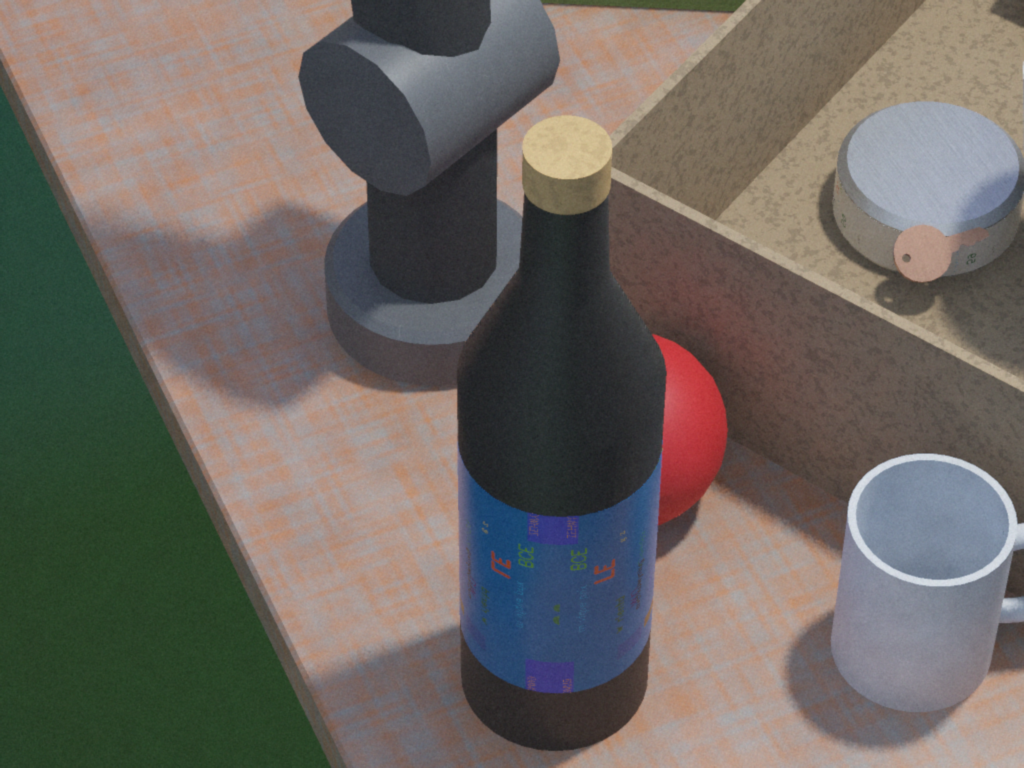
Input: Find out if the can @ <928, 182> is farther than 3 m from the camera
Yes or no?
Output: No.
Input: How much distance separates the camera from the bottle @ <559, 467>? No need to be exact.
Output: Approximately 1.1 m.
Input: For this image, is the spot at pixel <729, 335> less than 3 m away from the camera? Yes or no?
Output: Yes.
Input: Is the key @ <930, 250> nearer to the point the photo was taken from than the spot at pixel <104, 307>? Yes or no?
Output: Yes.
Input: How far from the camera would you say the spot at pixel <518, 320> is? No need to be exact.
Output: Approximately 1.1 m.
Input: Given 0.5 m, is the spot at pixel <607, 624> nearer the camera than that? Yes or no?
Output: No.
